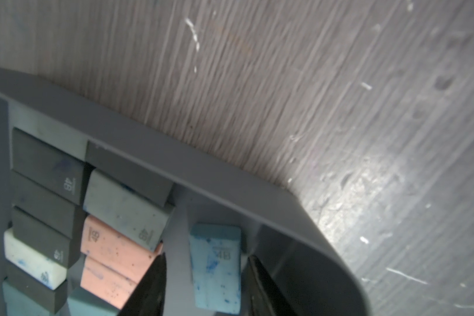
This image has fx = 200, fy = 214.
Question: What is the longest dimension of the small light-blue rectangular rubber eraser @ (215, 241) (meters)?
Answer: Around 0.044 m long.

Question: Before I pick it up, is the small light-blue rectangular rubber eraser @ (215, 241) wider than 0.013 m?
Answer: Yes.

